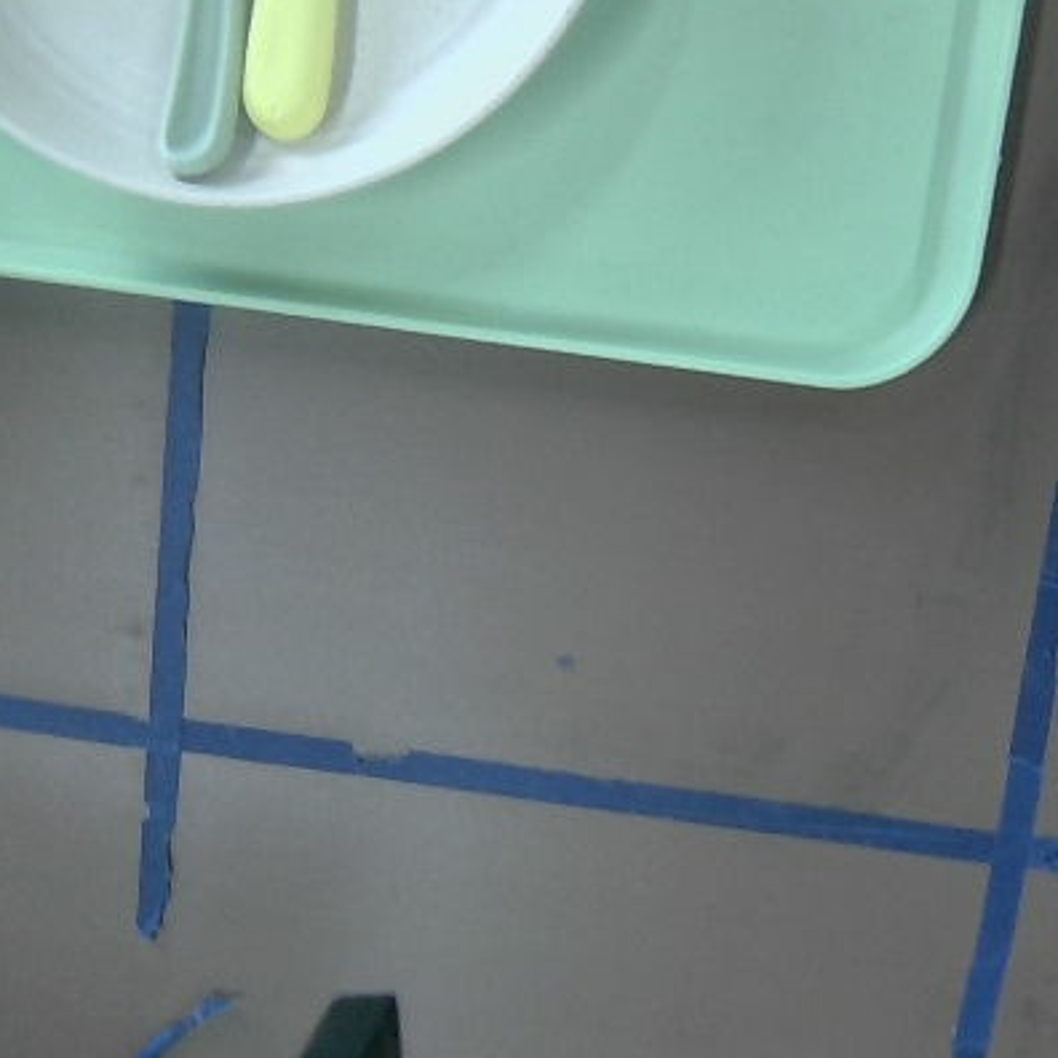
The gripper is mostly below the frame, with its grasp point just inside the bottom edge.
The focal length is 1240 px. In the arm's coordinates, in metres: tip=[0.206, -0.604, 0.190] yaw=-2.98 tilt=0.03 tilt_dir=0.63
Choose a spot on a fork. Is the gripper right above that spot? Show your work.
Fork: at (303, 36)
Going straight down, the gripper lands at: (743, 698)
Gap right in the image ≈ -0.105 m
Gap up in the image ≈ 0.174 m
Image right, in the arm's axes = (cos(yaw), sin(yaw)) = (cos(-2.98), sin(-2.98)) = (-0.987, -0.161)
Image up, in the arm's axes = (-sin(yaw), cos(yaw)) = (0.161, -0.987)
Move = gap right × image right + gap up × image up = -0.105 × (-0.987, -0.161) + 0.174 × (0.161, -0.987) = (0.132, -0.155) m
New position = tip + move = (0.206, -0.604) + (0.132, -0.155) = (0.338, -0.759) m
Distance to move = √(0.132² + (-0.155)²) = 0.204 m
Lined up (within 0.02 m)? 0.204 ≥ 0.02, so no
